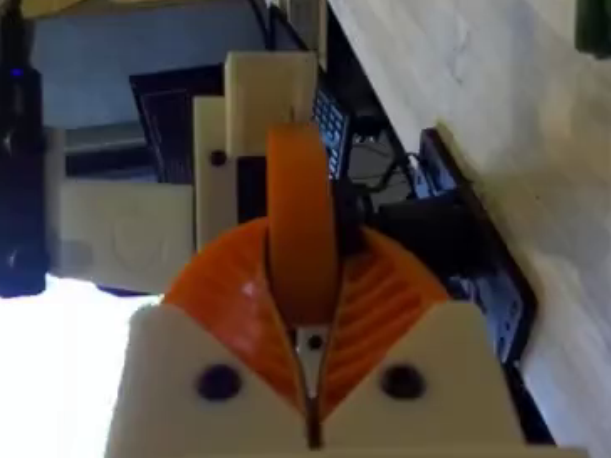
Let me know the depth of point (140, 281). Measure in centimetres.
about 32.4 centimetres

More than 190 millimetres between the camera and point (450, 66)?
yes

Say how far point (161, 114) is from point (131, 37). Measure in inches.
about 34.2 inches

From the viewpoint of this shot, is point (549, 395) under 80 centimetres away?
yes

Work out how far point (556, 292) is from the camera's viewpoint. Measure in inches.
about 14.1 inches

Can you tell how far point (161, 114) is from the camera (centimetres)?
about 172.4 centimetres

